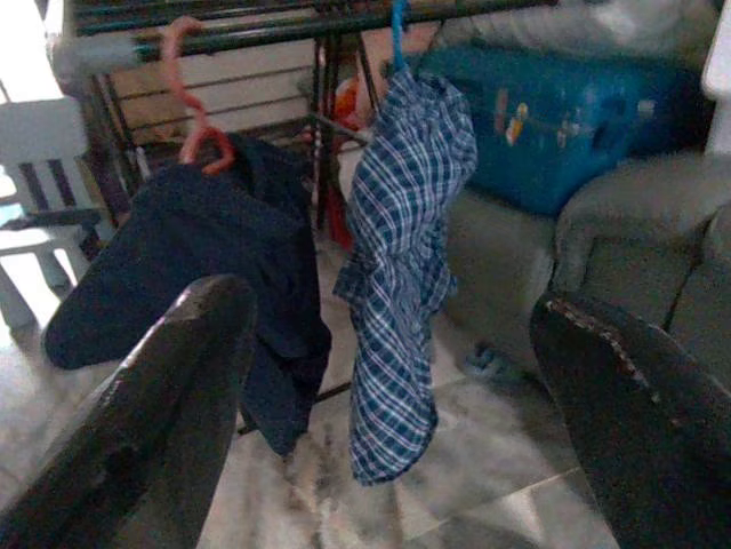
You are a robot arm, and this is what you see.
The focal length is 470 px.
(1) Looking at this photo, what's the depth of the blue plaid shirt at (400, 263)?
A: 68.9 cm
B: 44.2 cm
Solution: B: 44.2 cm
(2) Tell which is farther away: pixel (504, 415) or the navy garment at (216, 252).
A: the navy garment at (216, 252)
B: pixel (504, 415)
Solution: B: pixel (504, 415)
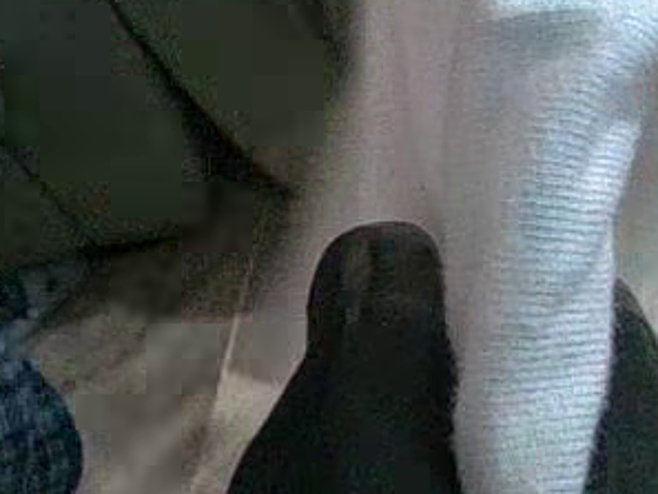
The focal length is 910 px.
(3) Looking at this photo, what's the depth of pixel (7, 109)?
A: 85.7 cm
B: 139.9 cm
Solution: A: 85.7 cm
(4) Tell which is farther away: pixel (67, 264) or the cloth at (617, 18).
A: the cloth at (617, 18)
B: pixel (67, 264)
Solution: B: pixel (67, 264)
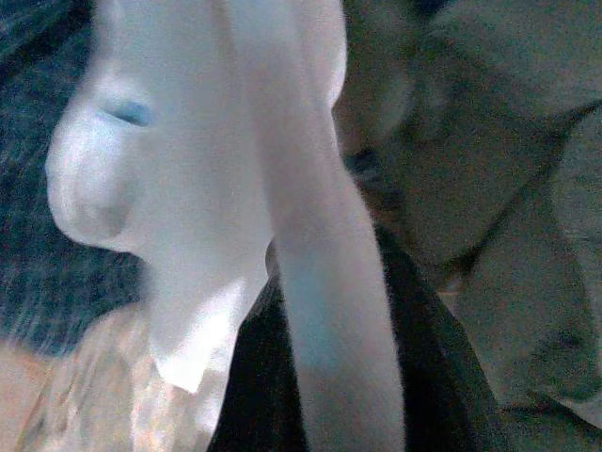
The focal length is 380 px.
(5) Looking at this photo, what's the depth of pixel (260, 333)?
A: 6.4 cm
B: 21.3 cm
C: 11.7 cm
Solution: A: 6.4 cm
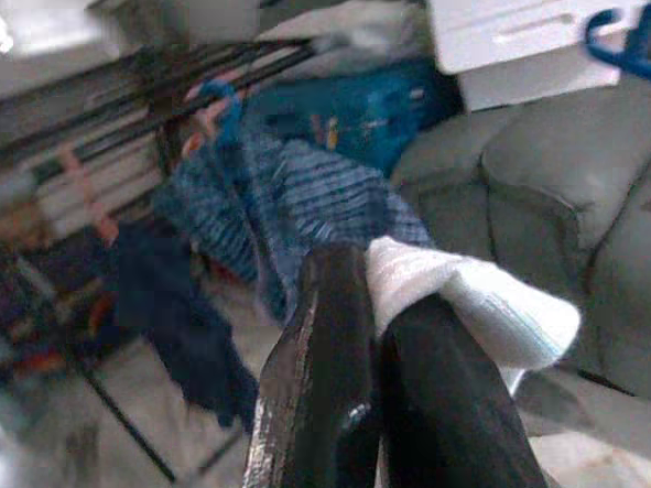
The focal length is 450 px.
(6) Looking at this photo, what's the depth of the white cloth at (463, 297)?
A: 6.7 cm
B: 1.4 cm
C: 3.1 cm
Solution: A: 6.7 cm
